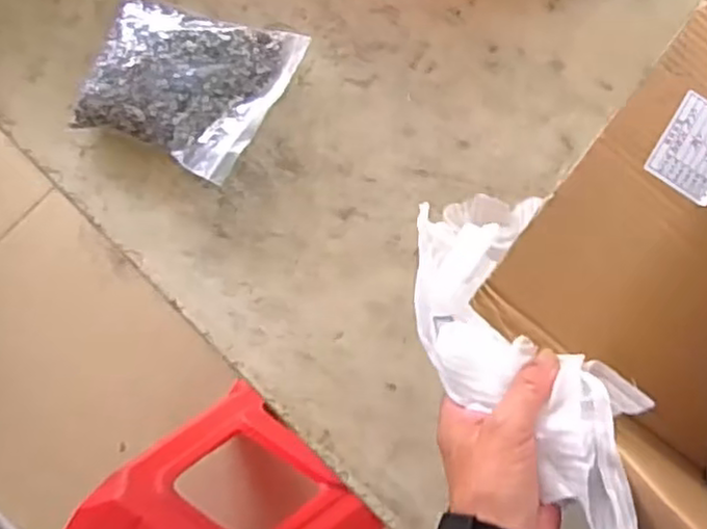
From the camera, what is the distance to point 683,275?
0.43m

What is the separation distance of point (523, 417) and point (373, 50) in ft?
1.21

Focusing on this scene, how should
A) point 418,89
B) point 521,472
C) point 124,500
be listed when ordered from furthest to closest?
point 124,500 > point 418,89 > point 521,472

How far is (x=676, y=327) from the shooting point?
0.45 meters

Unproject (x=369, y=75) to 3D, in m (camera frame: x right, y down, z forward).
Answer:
(0.016, -0.171, 0.628)

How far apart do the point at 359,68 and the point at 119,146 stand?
0.752 feet

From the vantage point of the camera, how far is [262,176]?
0.66 metres

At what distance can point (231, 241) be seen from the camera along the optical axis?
2.187ft

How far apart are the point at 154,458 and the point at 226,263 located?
1.733ft

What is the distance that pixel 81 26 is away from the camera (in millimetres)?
726

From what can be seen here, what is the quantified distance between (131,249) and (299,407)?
210 millimetres

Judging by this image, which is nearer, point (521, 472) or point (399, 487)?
point (521, 472)

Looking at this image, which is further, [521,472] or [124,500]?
[124,500]

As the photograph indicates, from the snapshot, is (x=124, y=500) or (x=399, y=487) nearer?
(x=399, y=487)

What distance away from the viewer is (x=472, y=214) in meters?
0.52

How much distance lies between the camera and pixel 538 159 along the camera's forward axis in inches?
22.88

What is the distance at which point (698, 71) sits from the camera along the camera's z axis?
1.344ft

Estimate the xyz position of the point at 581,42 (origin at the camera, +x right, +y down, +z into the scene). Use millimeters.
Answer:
(200, -195, 576)

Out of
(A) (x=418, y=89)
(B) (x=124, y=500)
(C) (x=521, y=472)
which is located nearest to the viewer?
(C) (x=521, y=472)

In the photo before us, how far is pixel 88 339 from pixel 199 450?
0.44m

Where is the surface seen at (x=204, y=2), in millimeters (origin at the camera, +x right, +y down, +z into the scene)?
(-136, -249, 681)

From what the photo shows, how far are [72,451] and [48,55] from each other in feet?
3.14

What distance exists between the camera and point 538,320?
0.43 metres
